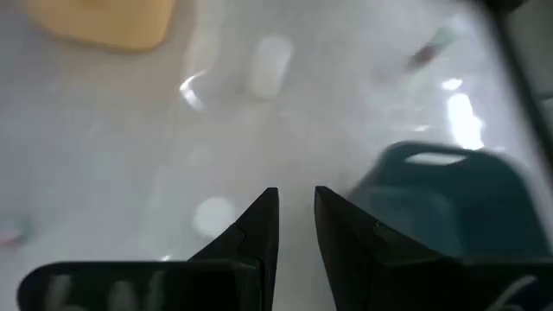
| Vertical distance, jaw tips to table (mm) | 142 |
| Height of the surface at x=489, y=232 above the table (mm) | 35 |
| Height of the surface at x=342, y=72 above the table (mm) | 0 |
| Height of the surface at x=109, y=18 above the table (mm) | 44 |
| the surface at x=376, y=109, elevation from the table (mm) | 0 |
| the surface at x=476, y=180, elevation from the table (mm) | 46 |
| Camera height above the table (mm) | 244 |
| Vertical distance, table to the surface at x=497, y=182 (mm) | 59 |
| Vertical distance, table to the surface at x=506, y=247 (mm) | 45 |
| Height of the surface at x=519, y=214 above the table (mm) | 63 |
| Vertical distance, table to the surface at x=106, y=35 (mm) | 20 |
